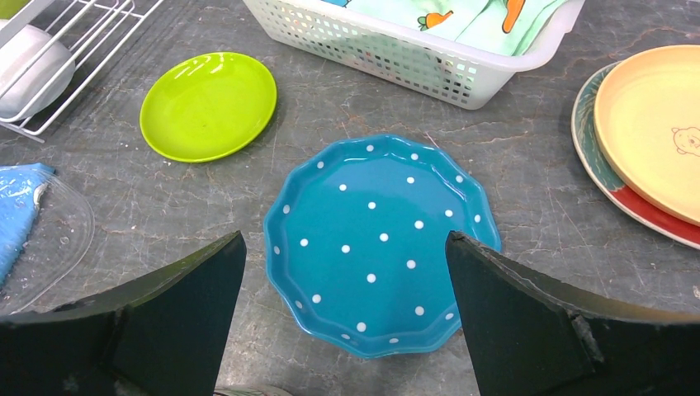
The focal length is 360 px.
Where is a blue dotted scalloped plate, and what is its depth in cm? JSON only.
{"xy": [372, 202], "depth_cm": 32.9}
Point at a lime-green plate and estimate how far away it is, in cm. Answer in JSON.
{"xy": [207, 109], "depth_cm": 39.9}
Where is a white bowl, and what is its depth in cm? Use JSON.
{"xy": [22, 47], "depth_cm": 36.4}
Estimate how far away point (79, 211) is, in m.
0.358
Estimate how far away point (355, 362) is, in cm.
28.0
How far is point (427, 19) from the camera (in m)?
0.393
